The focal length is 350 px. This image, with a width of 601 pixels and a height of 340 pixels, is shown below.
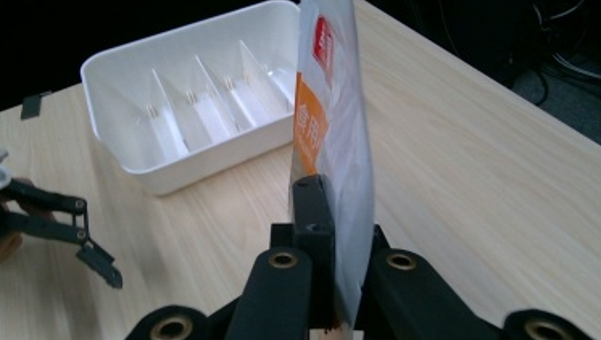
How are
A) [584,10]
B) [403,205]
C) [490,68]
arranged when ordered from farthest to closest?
[584,10] > [490,68] > [403,205]

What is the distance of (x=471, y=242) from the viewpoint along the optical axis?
0.310 m

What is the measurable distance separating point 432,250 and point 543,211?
0.115 m

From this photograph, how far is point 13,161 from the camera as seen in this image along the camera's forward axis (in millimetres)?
390

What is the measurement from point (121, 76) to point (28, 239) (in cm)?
18.9

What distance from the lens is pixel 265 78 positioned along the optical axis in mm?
392

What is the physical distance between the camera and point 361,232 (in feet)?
0.233

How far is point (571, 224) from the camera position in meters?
0.317

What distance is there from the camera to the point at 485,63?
1310mm

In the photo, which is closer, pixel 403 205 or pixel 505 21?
pixel 403 205

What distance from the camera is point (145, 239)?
12.66 inches

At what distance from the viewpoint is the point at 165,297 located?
11.31 inches

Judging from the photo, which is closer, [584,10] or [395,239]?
[395,239]

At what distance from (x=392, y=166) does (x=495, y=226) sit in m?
0.107

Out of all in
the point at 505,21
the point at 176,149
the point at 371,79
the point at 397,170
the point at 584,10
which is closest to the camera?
the point at 397,170

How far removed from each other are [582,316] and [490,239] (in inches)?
3.14

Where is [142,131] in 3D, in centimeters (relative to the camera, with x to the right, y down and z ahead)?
(-18.4, -4.5, 40.0)

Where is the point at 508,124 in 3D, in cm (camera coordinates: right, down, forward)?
(23.0, -5.0, 39.6)

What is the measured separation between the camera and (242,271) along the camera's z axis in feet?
0.981

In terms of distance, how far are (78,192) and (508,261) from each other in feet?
1.370

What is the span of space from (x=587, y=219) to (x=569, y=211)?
0.046 feet

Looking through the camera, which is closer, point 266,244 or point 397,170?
point 266,244

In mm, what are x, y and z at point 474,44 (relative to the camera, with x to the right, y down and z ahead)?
(630, -456, 1299)
